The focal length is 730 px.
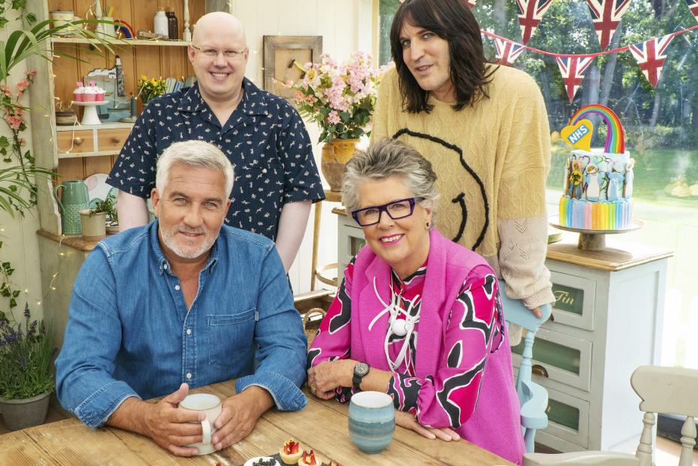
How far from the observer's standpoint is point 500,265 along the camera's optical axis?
203cm

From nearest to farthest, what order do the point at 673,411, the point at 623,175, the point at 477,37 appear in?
the point at 673,411, the point at 477,37, the point at 623,175

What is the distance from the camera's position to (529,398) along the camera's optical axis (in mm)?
2141

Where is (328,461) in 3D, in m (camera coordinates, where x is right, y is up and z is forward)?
(-0.04, -0.43, 1.38)

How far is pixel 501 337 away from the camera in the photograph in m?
1.66

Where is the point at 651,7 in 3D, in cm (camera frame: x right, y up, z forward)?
(133, 99, 324)

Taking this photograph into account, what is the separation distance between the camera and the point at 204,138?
2.25 m

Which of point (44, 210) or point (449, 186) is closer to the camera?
point (449, 186)

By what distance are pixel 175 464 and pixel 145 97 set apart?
8.62 ft

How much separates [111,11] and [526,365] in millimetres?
2622

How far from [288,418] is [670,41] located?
2.51 metres

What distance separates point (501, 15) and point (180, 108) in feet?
7.33

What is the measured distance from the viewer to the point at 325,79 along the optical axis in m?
3.43

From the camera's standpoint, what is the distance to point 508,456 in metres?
1.63

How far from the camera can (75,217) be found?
3385 mm

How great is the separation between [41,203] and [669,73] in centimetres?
300

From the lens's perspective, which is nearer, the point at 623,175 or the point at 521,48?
the point at 623,175

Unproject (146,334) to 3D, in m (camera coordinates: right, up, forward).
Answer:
(-0.48, -0.24, 1.70)

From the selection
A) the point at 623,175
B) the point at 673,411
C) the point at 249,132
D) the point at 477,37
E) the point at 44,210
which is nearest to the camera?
the point at 673,411

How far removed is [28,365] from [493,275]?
260 centimetres

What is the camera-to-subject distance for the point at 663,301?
10.2ft

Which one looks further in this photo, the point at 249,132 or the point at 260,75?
the point at 260,75

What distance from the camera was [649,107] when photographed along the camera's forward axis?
3355 millimetres
